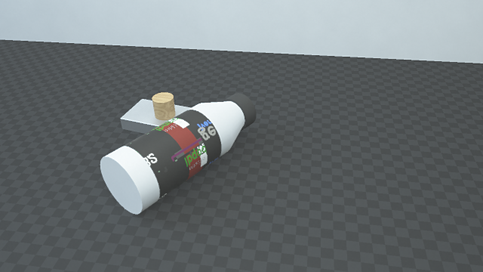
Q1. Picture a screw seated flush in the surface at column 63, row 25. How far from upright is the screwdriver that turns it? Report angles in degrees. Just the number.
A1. 90

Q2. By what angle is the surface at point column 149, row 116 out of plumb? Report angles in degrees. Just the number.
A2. 90

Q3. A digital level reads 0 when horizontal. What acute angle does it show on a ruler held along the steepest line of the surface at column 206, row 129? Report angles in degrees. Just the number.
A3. 43

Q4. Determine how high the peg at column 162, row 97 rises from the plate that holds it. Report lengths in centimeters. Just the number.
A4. 1.8

